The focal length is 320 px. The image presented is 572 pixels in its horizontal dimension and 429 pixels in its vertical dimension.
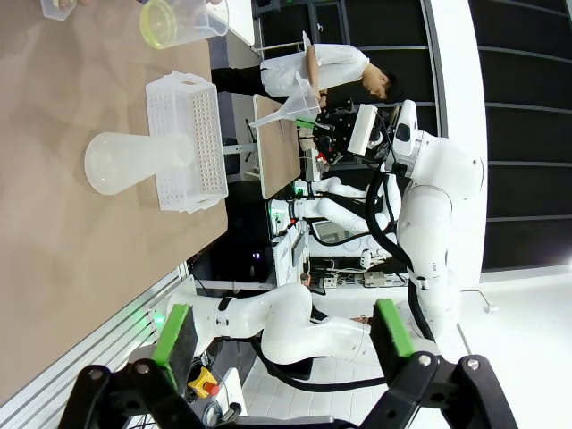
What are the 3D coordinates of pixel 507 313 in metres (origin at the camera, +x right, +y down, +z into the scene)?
(3.032, 1.269, 3.550)

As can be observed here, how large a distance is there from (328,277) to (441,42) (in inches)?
157.51

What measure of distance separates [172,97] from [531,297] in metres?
5.156

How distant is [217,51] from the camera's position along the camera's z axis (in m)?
3.053

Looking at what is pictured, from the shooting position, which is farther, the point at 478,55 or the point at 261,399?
the point at 478,55

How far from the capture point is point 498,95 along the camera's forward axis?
12.858ft

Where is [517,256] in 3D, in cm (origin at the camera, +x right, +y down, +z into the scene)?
(389.9, 60.1, 440.5)

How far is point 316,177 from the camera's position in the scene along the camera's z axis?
410.1 cm

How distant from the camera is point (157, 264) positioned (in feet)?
2.066

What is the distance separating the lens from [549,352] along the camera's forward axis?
2581 millimetres

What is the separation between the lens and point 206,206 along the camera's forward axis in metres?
0.700

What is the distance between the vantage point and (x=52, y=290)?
0.362 m

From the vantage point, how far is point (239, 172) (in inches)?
120.53

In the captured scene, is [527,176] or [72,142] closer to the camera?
[72,142]

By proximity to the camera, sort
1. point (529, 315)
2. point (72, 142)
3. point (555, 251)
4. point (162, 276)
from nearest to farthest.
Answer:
1. point (72, 142)
2. point (162, 276)
3. point (529, 315)
4. point (555, 251)

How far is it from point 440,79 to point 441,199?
4689mm

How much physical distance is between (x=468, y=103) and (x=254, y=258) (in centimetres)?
382.9

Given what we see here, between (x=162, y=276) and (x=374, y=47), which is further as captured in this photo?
(x=374, y=47)

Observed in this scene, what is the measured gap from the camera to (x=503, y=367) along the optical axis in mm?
2658

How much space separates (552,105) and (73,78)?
594.2 cm

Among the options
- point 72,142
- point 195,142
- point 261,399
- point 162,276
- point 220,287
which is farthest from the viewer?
point 261,399

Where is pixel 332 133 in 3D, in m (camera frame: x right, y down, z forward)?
(0.086, -0.157, 0.570)

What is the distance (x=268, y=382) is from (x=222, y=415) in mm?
2386
